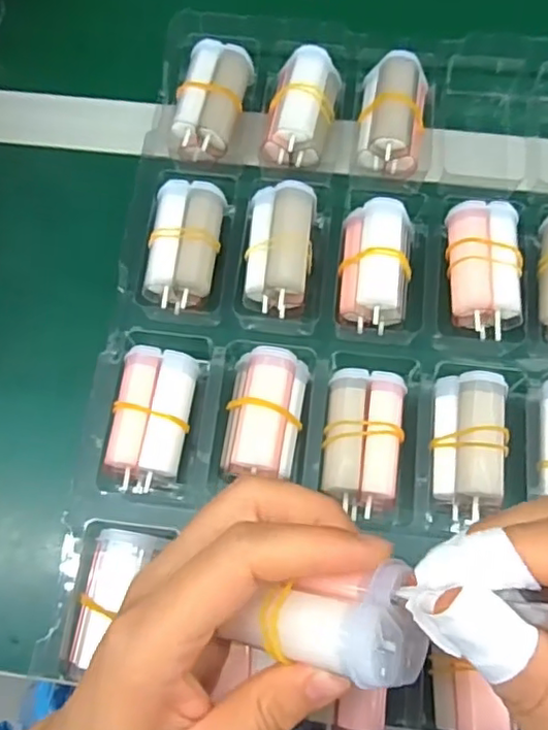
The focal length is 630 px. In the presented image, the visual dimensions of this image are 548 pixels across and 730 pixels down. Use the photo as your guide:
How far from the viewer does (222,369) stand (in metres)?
0.313

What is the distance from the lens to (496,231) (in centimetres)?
33.3

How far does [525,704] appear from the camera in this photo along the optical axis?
0.138m

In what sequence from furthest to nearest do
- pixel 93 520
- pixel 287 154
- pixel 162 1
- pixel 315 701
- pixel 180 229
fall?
pixel 162 1 → pixel 287 154 → pixel 180 229 → pixel 93 520 → pixel 315 701

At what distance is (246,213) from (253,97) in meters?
0.081

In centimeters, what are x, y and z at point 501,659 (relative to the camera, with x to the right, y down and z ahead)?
(5.2, 6.8, 14.1)

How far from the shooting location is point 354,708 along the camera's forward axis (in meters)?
0.250

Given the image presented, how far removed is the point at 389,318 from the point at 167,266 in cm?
11.7

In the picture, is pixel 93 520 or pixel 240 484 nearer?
pixel 240 484

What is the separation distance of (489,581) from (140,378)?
19.8cm

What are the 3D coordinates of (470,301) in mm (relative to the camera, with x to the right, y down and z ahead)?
(100, -31, 323)

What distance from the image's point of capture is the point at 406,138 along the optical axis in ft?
1.168

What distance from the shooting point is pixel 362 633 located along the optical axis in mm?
170

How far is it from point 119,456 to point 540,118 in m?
0.320

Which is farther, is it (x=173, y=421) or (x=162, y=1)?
(x=162, y=1)

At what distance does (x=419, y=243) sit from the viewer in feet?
1.150

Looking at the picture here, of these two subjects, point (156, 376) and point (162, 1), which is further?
point (162, 1)

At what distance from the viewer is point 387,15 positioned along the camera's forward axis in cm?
170.9

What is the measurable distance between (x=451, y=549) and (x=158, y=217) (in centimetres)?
24.9

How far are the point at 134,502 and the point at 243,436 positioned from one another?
6.0 cm

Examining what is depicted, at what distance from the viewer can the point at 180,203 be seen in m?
0.340

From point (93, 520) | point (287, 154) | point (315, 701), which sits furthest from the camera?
point (287, 154)

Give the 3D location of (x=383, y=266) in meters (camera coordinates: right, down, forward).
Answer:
(0.056, -0.050, 0.326)
